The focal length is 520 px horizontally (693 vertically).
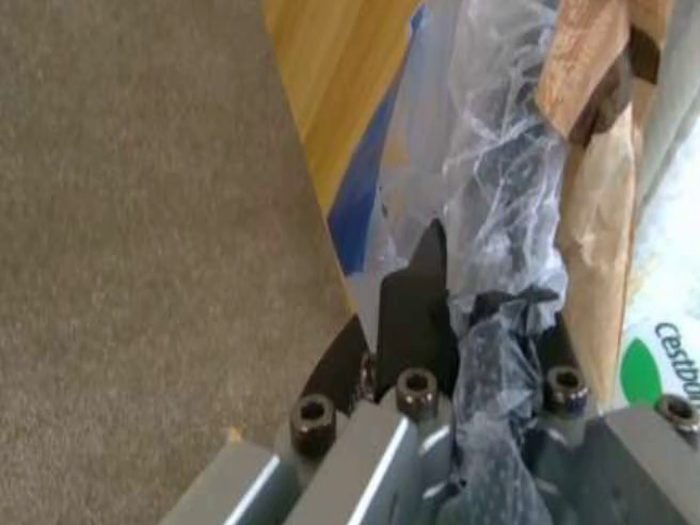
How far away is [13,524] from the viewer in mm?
365

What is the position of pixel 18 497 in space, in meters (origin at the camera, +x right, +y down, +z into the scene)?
(-0.222, 0.119, 0.373)

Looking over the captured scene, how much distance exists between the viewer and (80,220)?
18.91 inches

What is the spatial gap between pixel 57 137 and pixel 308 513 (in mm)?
519

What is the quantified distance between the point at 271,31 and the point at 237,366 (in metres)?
0.372

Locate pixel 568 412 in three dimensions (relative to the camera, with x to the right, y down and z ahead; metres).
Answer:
(0.041, 0.021, 0.093)

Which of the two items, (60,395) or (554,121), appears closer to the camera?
(554,121)

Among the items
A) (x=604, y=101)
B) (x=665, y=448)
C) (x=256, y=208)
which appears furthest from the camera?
(x=256, y=208)

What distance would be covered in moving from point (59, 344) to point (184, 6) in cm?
37.0

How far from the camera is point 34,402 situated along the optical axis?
402 mm

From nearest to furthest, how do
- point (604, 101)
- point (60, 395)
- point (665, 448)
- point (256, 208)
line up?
point (665, 448)
point (604, 101)
point (60, 395)
point (256, 208)

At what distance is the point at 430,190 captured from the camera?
13.8 cm

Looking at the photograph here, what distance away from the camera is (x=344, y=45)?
0.557 meters

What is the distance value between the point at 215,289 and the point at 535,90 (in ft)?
1.401

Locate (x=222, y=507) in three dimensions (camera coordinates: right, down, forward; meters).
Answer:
(-0.018, 0.027, 0.078)

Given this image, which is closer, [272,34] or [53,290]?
[53,290]

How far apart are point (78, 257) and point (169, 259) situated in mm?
72

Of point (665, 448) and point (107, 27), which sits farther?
point (107, 27)

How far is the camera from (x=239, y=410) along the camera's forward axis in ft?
1.520

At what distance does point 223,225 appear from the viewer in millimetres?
542

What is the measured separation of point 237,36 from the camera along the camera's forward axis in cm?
68.0

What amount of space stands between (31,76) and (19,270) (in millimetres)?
167

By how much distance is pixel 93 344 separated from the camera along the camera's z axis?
438 mm
